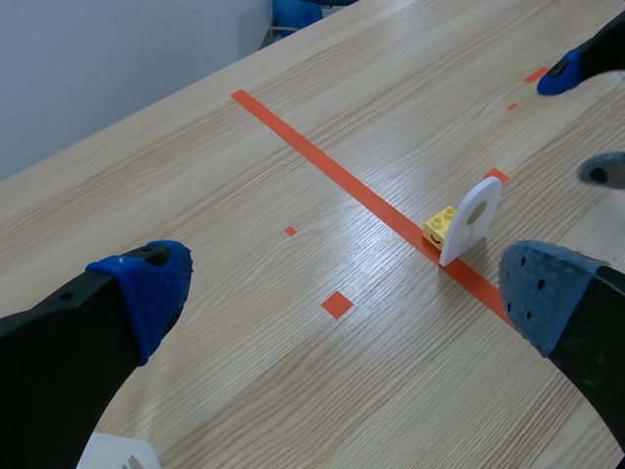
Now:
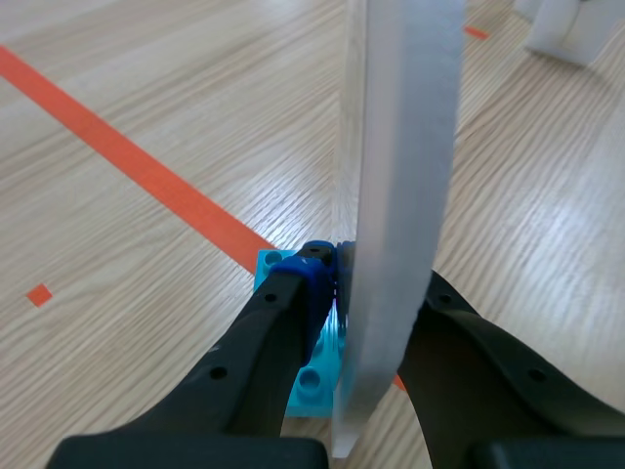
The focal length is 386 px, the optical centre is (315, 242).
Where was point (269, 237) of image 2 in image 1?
[403, 213]
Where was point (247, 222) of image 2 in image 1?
[392, 204]
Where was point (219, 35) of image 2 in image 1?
[372, 83]
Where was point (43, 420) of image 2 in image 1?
[300, 283]
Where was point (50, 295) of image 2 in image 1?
[295, 231]
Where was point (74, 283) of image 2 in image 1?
[305, 227]
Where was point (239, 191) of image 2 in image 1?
[387, 187]
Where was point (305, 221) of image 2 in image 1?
[424, 205]
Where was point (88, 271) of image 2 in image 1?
[311, 222]
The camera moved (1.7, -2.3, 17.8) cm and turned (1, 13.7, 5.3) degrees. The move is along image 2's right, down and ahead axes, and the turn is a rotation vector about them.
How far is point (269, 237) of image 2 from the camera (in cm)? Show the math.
Match in image 1: (403, 213)
Lens distortion: small
With the camera's turn undone = (403, 213) rotated by (-1, -13.7, -5.3) degrees = (307, 217)
Disparity in x = 307 − 269 = 38 px
Pixels from centre = 307 − 315 = -8 px
Depth = (focal length × move right − pixels from centre × move ahead) / disparity = (386 × 1.7 − (-8) × 17.8) / 38 = (656.2 − (-142.4)) / 38 = 798.6 / 38 = 21.0 cm
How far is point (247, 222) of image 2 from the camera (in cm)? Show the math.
Match in image 1: (392, 204)
Lens distortion: small
With the camera's turn undone = (392, 204) rotated by (-1, -13.7, -5.3) degrees = (295, 209)
Disparity in x = 295 − 247 = 48 px
Pixels from centre = 295 − 315 = -20 px
Depth = (focal length × move right − pixels from centre × move ahead) / disparity = (386 × 1.7 − (-20) × 17.8) / 48 = (656.2 − (-356)) / 48 = 1012.2 / 48 = 21.1 cm
